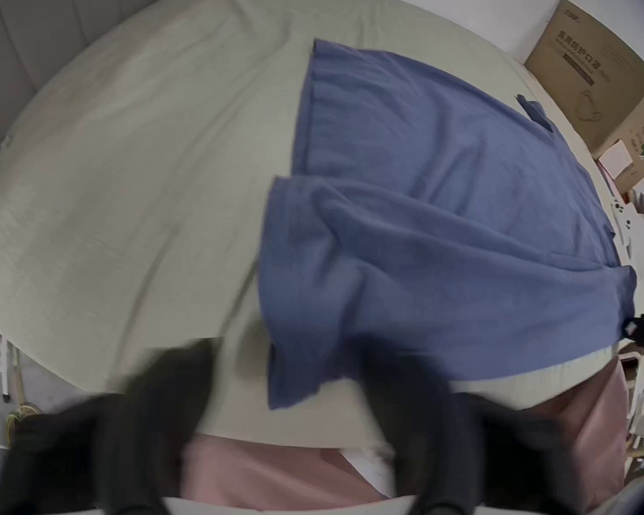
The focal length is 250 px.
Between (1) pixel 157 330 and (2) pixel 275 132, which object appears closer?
(1) pixel 157 330

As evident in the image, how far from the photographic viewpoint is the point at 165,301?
12.0cm

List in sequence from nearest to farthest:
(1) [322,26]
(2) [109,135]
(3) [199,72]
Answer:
1. (2) [109,135]
2. (3) [199,72]
3. (1) [322,26]

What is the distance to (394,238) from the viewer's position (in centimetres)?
15.5

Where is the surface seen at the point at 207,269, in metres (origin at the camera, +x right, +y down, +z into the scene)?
(-0.065, 0.008, 0.132)

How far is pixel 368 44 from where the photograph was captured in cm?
28.0

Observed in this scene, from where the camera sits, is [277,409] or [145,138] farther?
[145,138]

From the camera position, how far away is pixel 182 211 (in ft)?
0.459

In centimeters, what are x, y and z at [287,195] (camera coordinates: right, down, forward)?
(-2.1, -3.9, 15.3)

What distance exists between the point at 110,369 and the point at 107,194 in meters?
0.123

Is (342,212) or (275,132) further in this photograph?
(275,132)

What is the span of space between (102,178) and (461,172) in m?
0.310

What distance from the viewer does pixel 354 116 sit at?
200mm

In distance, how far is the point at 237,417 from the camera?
0.363 feet

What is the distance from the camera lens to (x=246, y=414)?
0.368ft

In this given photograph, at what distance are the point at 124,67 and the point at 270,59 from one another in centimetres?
20.2

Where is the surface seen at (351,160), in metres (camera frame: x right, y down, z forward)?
(0.023, -0.072, 0.178)

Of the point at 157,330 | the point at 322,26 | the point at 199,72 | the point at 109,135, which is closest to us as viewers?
the point at 157,330

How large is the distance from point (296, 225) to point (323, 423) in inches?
4.57

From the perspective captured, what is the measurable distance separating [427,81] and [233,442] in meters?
0.421

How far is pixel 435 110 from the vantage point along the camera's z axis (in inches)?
9.41

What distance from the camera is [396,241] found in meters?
0.155

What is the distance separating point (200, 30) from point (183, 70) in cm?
14.3
